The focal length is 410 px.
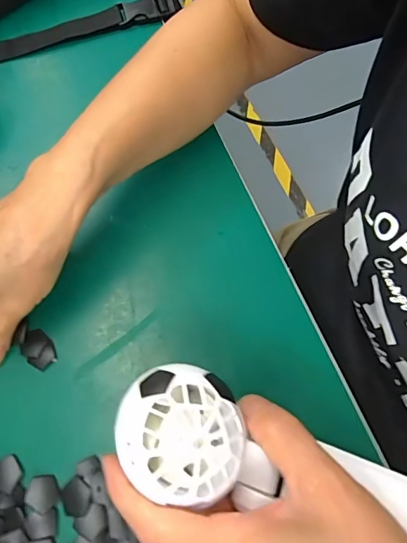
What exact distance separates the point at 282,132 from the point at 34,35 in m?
0.859

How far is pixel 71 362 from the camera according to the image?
272mm

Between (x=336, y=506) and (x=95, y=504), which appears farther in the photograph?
(x=95, y=504)

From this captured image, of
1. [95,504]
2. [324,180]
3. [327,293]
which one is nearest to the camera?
[95,504]

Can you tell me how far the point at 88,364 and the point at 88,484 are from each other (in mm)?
66

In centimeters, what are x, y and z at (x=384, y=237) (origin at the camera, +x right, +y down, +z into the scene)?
(8.1, -1.8, 20.7)

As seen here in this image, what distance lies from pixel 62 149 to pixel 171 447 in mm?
171

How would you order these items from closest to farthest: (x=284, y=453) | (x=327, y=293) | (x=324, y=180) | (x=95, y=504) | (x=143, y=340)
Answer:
(x=284, y=453)
(x=95, y=504)
(x=143, y=340)
(x=327, y=293)
(x=324, y=180)

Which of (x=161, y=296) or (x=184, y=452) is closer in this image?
(x=184, y=452)

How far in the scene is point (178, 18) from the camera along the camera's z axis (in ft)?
0.875

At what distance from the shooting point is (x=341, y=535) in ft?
0.593

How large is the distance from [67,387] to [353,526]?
168mm

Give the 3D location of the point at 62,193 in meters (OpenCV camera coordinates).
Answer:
(-0.081, -0.045, 0.222)

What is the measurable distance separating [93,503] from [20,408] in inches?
2.77

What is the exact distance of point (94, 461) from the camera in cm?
25.4

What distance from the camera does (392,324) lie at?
211 mm

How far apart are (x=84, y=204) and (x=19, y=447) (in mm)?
154

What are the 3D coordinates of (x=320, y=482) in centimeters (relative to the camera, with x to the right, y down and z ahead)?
(4.5, 8.4, 19.2)

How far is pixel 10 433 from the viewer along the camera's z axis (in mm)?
256

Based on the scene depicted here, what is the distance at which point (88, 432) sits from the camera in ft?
0.855

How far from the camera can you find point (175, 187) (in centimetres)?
31.1

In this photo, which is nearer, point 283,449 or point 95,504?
point 283,449

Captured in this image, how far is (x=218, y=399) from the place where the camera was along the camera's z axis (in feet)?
0.686
